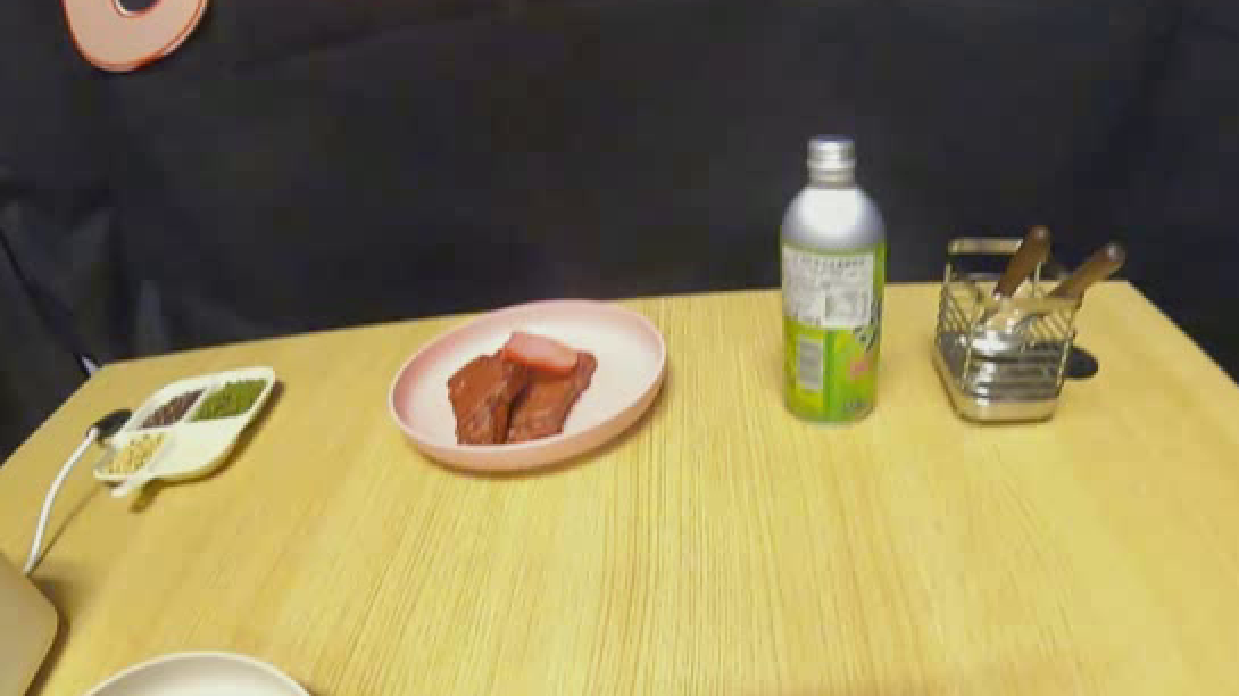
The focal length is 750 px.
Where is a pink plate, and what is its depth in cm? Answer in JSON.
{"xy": [592, 326], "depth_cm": 58.6}
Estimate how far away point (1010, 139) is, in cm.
57.3
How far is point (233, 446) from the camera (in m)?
0.54
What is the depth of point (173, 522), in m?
0.47
